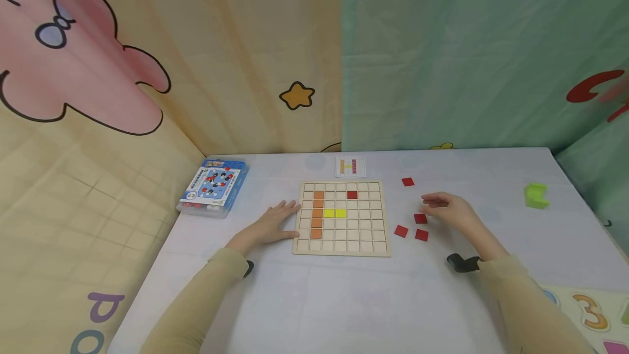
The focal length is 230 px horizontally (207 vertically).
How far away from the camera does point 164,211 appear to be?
24.27 inches

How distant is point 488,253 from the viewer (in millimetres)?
383

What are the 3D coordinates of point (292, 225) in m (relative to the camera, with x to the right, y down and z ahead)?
(-0.059, 0.132, 0.565)

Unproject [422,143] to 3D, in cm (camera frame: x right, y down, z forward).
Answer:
(30.7, -11.0, 66.3)

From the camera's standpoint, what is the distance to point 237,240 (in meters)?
0.453

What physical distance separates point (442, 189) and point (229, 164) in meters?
0.590

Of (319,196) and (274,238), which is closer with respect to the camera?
(274,238)

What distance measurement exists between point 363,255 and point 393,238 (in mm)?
81

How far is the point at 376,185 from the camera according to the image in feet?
2.012

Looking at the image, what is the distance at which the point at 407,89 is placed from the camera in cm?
52.1

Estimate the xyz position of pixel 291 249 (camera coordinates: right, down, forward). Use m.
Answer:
(-0.059, 0.186, 0.531)

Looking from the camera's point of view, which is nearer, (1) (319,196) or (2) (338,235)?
(2) (338,235)

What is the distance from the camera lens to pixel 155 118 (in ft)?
1.846

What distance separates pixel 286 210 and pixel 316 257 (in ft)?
0.458

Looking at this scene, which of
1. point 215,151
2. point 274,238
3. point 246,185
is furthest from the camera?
point 215,151

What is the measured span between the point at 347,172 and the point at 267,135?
26.6 centimetres

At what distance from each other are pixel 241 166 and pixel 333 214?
0.307 metres

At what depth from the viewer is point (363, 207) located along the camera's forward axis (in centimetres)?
58.3

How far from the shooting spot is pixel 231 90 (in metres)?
0.553

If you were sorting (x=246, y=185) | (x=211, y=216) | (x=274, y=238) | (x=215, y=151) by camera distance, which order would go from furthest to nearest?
(x=215, y=151)
(x=246, y=185)
(x=211, y=216)
(x=274, y=238)

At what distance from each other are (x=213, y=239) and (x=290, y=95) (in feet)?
1.415

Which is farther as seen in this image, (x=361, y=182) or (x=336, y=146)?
(x=336, y=146)

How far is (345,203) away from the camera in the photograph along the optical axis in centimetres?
59.2
